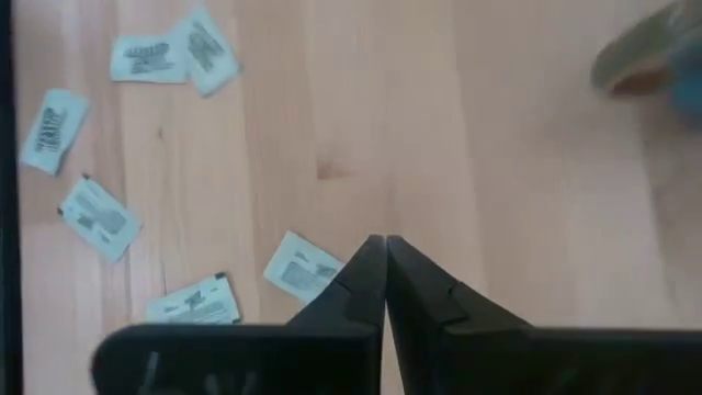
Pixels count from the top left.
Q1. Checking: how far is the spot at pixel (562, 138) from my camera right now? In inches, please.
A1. It's about 8.0 in away.

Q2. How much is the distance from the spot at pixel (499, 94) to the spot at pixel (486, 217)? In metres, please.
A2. Somewhere around 0.073 m.

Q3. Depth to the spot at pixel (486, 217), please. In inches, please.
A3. Roughly 8.2 in.

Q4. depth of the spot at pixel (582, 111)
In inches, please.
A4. The depth is 7.9 in.

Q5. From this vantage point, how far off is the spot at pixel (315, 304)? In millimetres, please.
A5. The spot at pixel (315, 304) sits about 66 mm away.

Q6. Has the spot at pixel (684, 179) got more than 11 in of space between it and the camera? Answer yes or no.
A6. No

